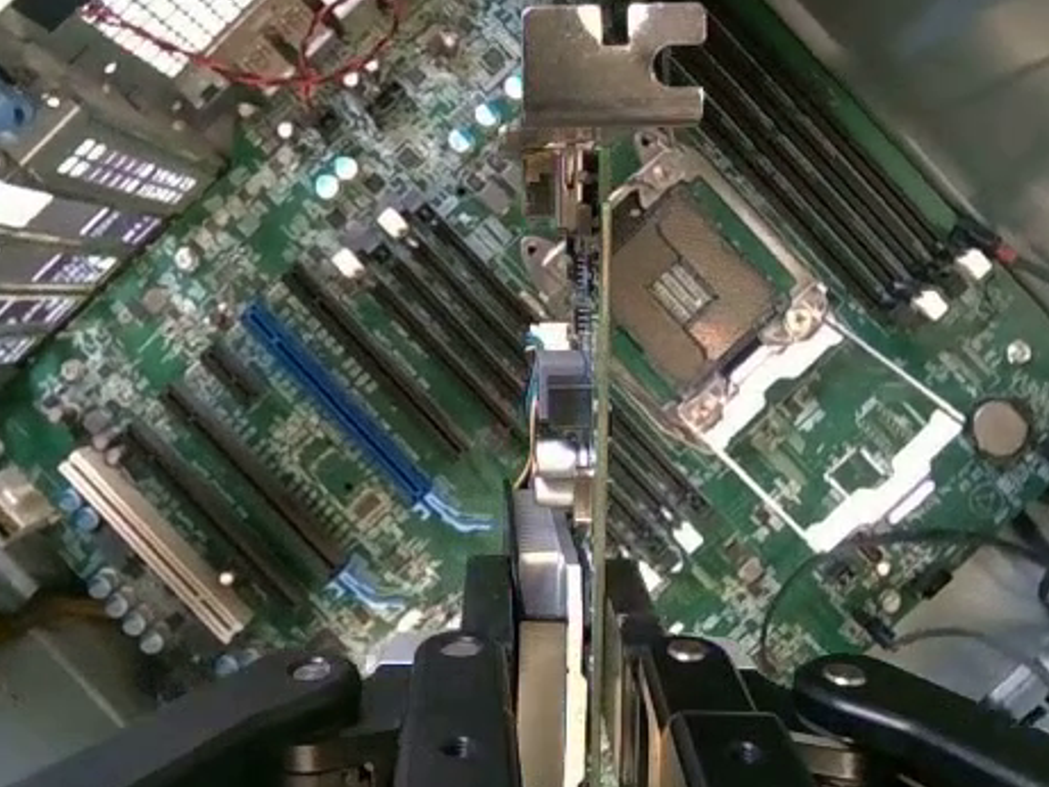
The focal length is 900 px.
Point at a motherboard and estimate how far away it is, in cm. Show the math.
Location: (299, 383)
Edges: (199, 675), (841, 89)
Size in the image = √((841 - 199)² + (675 - 89)²) = 869 px
Actual size ≈ 31.0 cm
Distance from the camera = focal length × actual size / size in the image = 900 × 31.0 / 869 = 32.1 cm
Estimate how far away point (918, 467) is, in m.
0.266
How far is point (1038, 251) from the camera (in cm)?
29.1
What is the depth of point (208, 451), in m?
0.316
